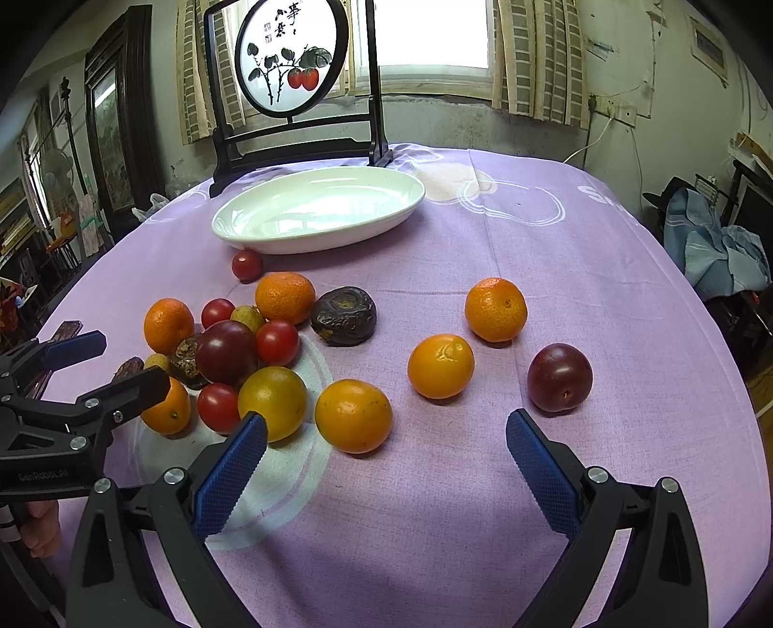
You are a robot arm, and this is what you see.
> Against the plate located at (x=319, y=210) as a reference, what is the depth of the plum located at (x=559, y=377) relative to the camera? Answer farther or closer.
closer
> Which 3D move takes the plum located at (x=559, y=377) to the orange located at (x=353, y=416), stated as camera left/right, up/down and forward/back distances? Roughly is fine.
left 105 mm / down 13 mm / back 9 mm
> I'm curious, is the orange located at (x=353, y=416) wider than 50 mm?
no
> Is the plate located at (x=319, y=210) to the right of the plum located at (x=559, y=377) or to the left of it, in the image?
left
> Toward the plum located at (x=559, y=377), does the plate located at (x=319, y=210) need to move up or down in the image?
down
